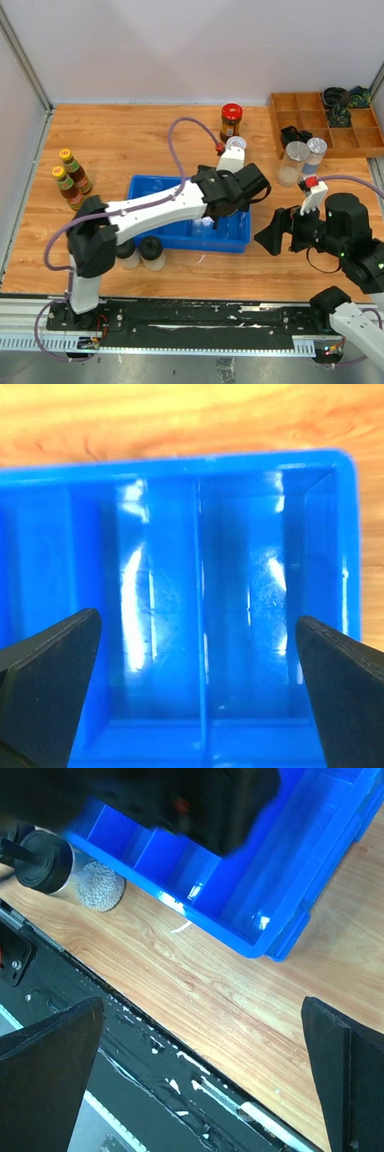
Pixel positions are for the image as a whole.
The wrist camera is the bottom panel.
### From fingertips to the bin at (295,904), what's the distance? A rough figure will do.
0.14 metres, roughly.

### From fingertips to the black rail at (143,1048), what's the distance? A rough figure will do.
0.28 metres, roughly.

